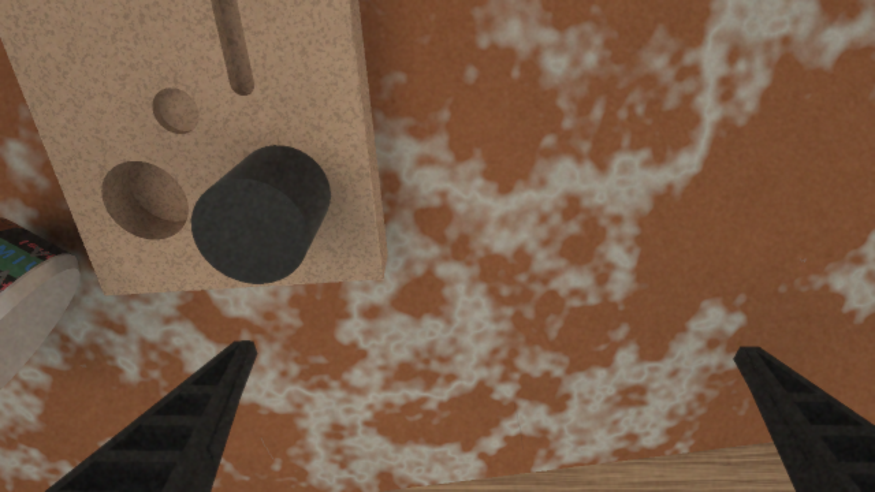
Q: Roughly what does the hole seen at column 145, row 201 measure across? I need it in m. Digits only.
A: 0.032
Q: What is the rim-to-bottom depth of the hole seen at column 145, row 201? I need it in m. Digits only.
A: 0.019
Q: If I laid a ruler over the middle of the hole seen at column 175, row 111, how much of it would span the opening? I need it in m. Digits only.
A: 0.016
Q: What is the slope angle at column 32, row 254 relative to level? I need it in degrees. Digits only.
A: 81
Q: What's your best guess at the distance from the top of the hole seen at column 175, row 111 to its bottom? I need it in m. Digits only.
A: 0.005
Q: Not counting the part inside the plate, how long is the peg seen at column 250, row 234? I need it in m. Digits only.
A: 0.038
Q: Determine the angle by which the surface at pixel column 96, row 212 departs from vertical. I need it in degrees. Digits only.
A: 90
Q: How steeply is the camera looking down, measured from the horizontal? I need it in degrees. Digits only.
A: 64
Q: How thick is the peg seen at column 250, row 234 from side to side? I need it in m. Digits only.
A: 0.035
